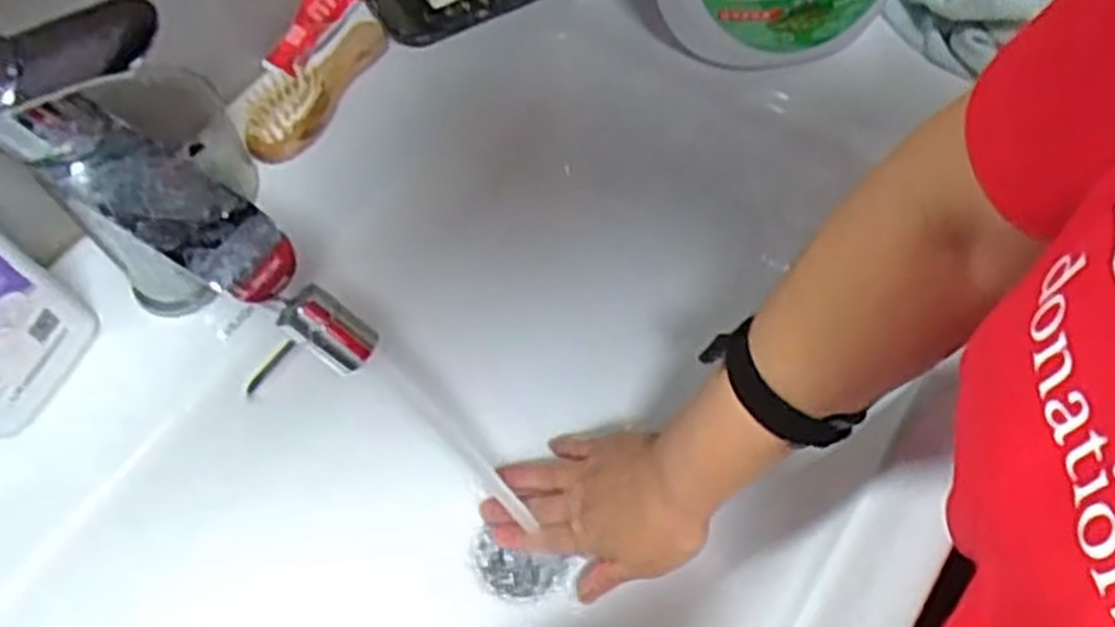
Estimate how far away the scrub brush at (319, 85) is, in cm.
59.3
